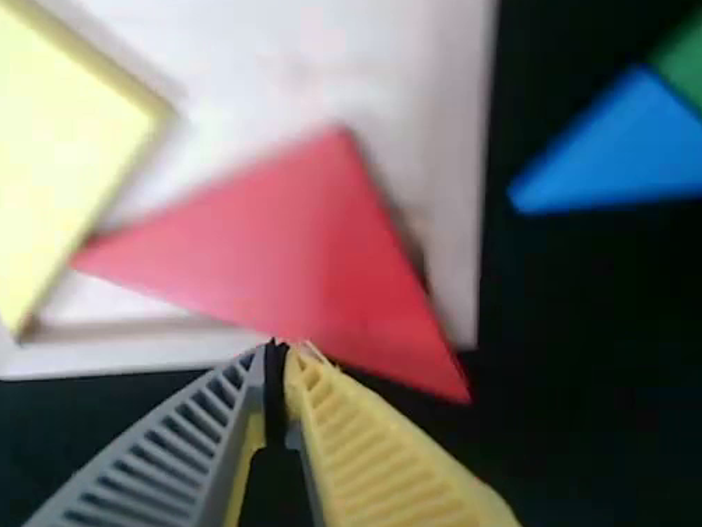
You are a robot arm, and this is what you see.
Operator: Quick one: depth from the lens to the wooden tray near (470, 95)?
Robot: About 12.3 centimeters
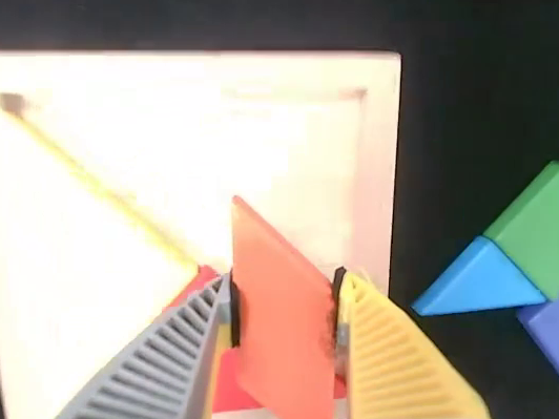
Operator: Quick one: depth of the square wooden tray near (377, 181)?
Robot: About 15.2 centimeters
